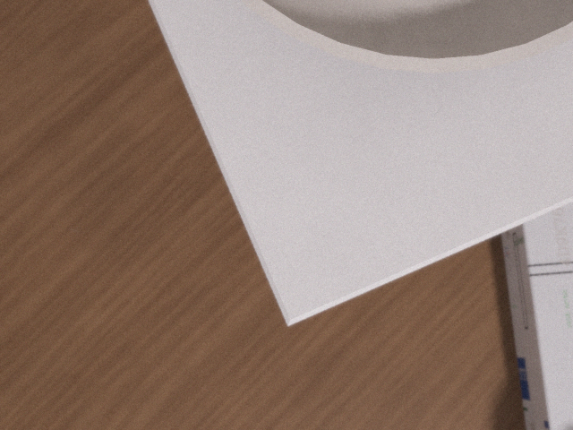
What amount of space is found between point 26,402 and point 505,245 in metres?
0.271

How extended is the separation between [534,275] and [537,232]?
22 mm

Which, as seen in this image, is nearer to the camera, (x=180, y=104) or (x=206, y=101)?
(x=206, y=101)

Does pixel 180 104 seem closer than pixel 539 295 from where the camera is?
No

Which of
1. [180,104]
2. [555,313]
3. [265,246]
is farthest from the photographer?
[180,104]

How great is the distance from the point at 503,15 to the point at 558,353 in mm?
245

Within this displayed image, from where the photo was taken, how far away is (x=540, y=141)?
0.569 ft

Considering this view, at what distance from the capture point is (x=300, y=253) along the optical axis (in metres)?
0.169

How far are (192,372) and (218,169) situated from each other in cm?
11.2

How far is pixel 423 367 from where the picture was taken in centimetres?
40.5

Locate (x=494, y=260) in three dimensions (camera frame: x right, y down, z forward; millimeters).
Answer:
(115, 25, 414)

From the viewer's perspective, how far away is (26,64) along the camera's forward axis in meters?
0.431

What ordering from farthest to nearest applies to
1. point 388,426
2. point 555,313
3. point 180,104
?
point 180,104, point 388,426, point 555,313

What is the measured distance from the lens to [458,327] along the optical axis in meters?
0.408

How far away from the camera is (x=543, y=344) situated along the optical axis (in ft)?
1.210

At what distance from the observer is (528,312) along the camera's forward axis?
1.248ft

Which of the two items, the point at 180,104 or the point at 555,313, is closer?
the point at 555,313

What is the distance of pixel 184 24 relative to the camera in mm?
177

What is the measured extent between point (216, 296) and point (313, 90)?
0.250 m

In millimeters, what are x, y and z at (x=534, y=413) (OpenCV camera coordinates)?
(126, 101, 383)

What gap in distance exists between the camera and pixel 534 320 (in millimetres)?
372

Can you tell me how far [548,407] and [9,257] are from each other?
0.291 m

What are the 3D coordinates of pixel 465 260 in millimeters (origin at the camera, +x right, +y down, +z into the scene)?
(98, 25, 414)
